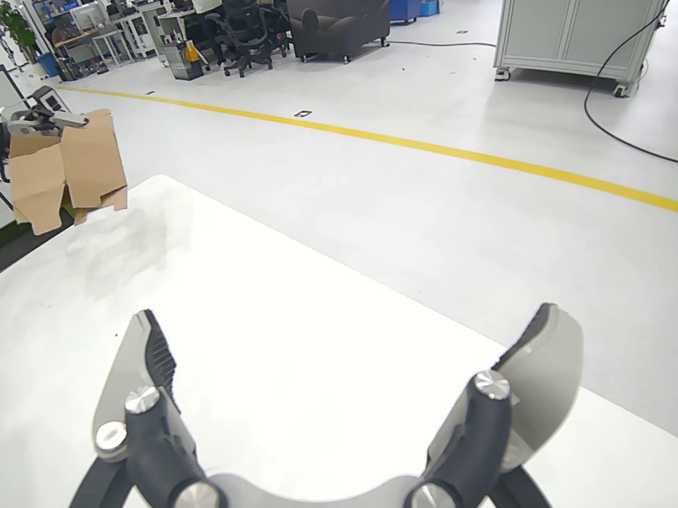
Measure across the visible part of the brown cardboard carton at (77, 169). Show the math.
Actual span ≈ 17.0 cm
Endpoints: (11, 187), (120, 158)
Span in pixels = √((120 − 11)² + (187 − 158)²) = 113 px
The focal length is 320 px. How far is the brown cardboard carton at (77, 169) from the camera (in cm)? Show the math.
Distance = focal length × actual span ÷ span in pixels = 320 × 17.0 ÷ 113 = 48.1 cm
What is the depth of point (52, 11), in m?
2.54
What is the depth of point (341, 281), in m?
0.45
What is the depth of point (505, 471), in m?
0.08
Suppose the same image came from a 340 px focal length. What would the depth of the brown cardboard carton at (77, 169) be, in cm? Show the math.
Distance = focal length × actual span ÷ span in pixels = 340 × 17.0 ÷ 113 = 51.2 cm
